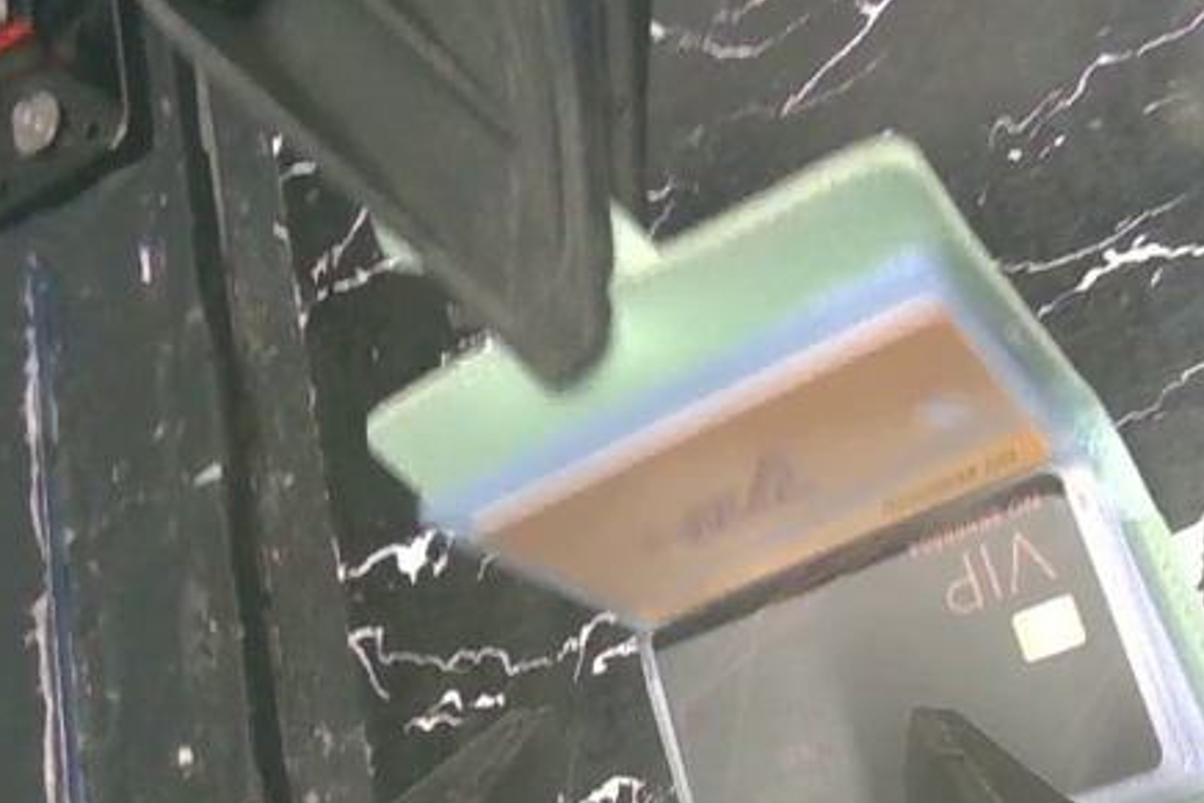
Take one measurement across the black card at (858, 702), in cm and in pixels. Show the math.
Physical span ≈ 8.5 cm
Edge pixels: (683, 761), (1110, 618)
Span in pixels = √((1110 − 683)² + (761 − 618)²) = 450 px
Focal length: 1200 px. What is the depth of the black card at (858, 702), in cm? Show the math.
Distance = focal length × physical span / span in pixels = 1200 × 8.5 / 450 = 22.7 cm
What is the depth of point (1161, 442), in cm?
22.6
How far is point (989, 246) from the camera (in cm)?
24.7
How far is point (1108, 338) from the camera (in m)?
0.234
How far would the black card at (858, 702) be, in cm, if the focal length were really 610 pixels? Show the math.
Distance = focal length × physical span / span in pixels = 610 × 8.5 / 450 = 11.5 cm
